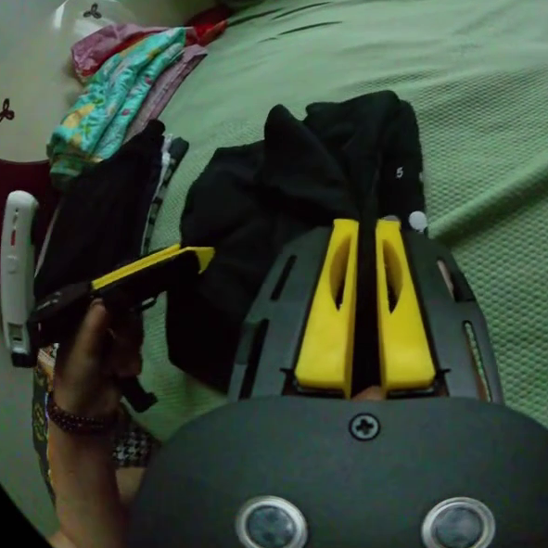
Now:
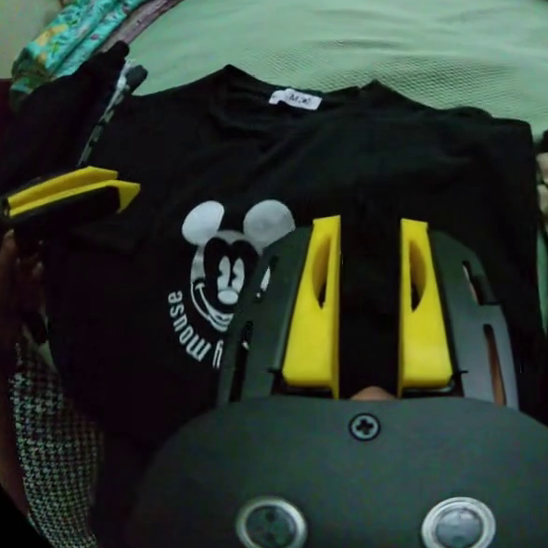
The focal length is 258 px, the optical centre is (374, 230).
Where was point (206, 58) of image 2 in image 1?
[243, 122]
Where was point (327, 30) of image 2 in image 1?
[354, 70]
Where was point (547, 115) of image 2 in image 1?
out of view
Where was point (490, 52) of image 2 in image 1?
[516, 58]
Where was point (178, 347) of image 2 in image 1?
hidden
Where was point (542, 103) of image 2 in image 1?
out of view
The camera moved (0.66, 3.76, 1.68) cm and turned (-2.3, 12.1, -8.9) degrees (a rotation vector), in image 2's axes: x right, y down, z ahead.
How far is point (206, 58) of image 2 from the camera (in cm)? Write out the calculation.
In image 1: (243, 122)
Lens distortion: too large to triangulate
Depth ≈ 31.0 cm
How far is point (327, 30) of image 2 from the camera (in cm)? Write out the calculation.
In image 1: (354, 70)
Lens distortion: too large to triangulate
Depth ≈ 34.8 cm
